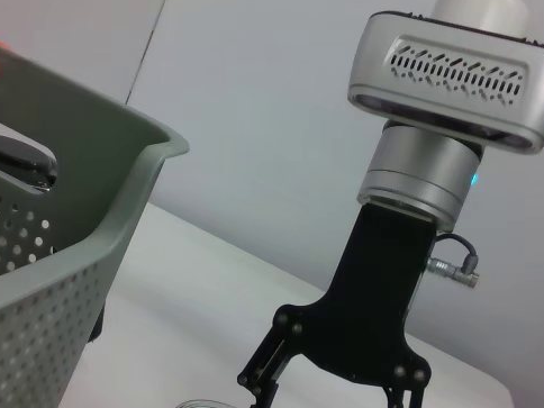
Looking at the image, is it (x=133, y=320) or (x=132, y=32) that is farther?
(x=132, y=32)

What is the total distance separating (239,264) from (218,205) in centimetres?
13.0

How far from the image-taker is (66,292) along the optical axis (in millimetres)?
249

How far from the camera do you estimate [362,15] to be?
857mm

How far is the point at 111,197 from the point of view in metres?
0.34

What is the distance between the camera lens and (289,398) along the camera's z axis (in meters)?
0.55

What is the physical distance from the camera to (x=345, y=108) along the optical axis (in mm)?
874

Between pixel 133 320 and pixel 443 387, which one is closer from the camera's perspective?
pixel 133 320

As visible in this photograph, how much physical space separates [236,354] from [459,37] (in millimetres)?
340

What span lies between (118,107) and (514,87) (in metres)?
0.19

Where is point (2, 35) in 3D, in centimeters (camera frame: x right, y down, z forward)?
(-24.2, -15.2, 61.5)

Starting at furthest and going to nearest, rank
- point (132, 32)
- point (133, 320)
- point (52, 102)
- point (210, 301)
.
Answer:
1. point (132, 32)
2. point (210, 301)
3. point (133, 320)
4. point (52, 102)

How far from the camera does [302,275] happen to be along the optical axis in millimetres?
914

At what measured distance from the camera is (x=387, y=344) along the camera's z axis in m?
0.37

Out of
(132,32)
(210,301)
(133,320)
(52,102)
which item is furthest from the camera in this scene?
(132,32)

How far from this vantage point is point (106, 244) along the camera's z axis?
0.820ft

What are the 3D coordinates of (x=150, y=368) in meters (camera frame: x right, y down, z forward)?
(-0.090, 0.121, 0.497)

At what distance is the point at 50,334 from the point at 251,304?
0.47 metres

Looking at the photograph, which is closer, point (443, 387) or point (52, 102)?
point (52, 102)

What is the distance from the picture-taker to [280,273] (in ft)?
2.81

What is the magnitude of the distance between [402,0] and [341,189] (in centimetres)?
23.8

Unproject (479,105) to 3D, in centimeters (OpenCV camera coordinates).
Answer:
(9.9, -4.7, 34.0)

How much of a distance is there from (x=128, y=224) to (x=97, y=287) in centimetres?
3.8
